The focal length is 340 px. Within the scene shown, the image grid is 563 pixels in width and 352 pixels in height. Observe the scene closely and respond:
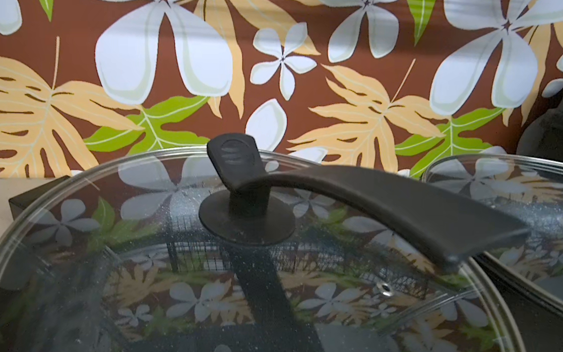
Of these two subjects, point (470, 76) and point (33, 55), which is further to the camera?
point (470, 76)

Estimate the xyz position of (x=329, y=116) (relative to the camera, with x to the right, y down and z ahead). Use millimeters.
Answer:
(69, -85, 568)

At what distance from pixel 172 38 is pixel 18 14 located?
7.31 inches

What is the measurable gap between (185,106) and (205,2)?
0.418 feet

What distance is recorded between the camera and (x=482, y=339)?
0.194m

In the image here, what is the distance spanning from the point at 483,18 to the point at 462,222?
1.857 ft

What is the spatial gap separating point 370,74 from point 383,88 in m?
0.032

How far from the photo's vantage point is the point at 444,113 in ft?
2.085

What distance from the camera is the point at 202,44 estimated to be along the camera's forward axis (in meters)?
0.458

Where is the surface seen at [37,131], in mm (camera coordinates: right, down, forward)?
(-344, -60, 425)

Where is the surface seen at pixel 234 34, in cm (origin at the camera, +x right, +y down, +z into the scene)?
(-6.8, -17.7, 46.7)

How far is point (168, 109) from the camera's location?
47.6cm

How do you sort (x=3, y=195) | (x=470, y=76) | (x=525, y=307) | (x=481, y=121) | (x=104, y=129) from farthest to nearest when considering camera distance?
(x=481, y=121) → (x=470, y=76) → (x=104, y=129) → (x=3, y=195) → (x=525, y=307)

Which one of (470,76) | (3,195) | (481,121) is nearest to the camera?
(3,195)

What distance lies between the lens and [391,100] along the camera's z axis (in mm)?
591

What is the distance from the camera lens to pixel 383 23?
53.4cm

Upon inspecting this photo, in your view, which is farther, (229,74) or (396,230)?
(229,74)

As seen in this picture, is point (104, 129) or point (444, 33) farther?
point (444, 33)

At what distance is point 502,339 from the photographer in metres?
0.196

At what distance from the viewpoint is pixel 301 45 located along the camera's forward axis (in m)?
0.506

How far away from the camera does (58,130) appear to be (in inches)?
17.10

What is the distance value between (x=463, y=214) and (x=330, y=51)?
441 mm
